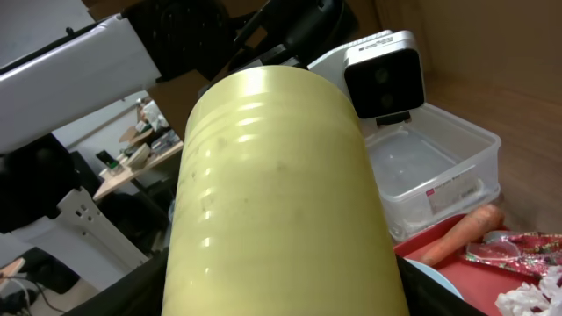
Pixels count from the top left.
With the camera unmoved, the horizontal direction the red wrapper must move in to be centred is left.
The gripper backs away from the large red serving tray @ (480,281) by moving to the left.
